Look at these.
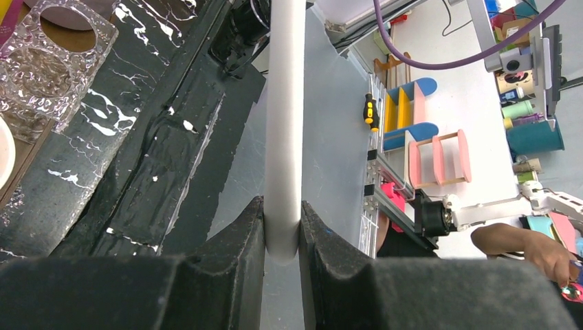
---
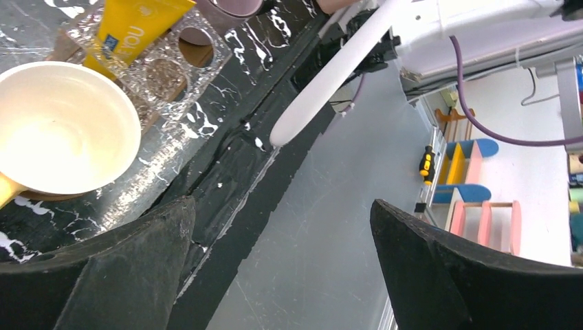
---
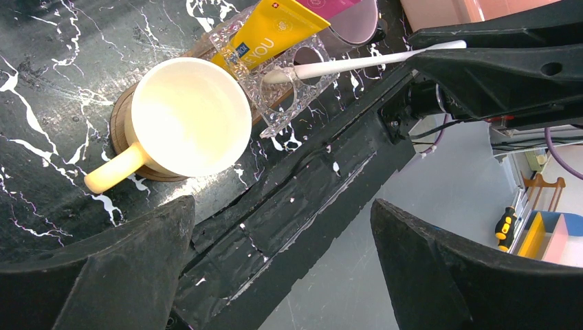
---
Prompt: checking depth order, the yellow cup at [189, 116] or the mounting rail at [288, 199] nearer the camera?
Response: The yellow cup

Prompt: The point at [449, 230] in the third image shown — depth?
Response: 0.62 m

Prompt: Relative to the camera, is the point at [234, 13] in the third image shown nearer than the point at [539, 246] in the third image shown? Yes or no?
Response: Yes

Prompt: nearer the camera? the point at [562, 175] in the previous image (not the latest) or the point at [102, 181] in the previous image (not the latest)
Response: The point at [102, 181] in the previous image (not the latest)

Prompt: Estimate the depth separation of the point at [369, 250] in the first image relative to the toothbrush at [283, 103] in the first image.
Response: 0.61 m

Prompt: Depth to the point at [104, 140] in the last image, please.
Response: 0.28 m

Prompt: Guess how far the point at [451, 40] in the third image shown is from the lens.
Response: 0.20 m

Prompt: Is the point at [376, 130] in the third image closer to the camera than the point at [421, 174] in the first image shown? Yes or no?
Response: Yes

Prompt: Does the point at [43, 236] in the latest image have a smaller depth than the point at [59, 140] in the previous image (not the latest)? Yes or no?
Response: No

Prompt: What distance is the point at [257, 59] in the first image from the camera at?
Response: 0.55 m

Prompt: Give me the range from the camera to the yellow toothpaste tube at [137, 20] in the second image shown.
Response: 0.19 m

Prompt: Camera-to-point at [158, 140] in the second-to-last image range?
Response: 0.34 m

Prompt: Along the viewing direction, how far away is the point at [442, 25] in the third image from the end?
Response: 2.97 m

